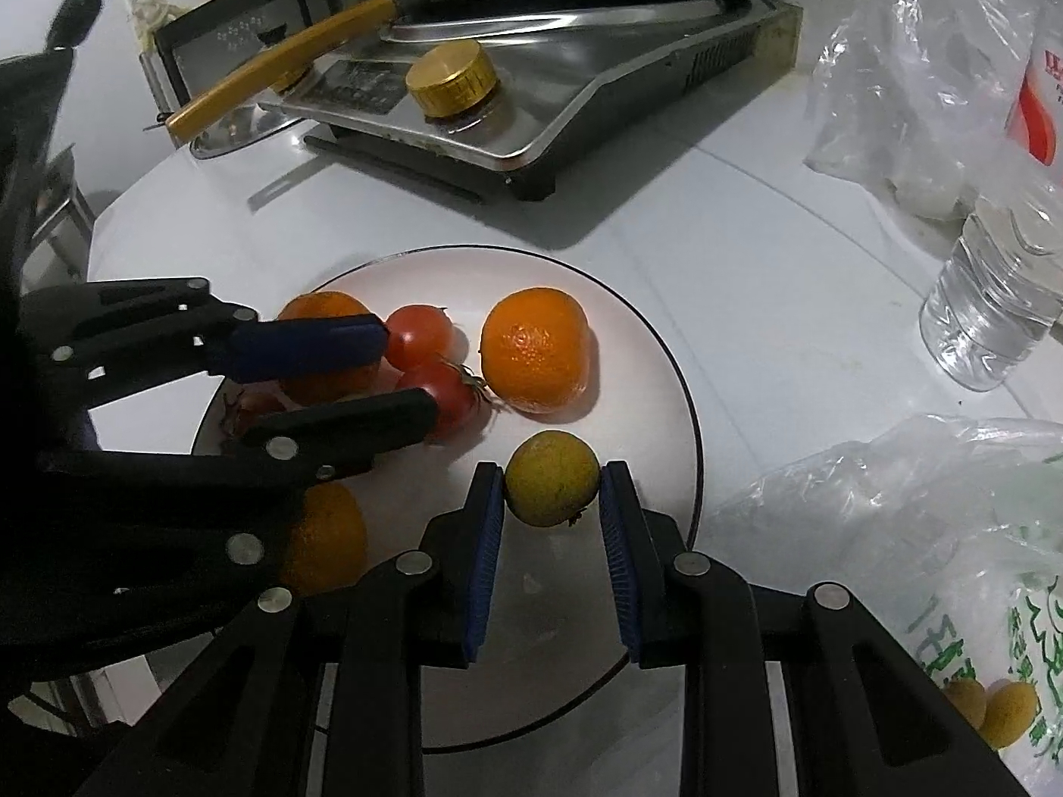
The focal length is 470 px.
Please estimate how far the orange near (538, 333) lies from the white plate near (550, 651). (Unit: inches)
3.6
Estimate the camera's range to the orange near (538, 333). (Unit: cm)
14.0
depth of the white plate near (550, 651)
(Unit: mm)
107
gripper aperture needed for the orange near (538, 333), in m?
0.034
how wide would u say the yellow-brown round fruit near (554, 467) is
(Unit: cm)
2.4
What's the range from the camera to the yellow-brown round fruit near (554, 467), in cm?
11.3
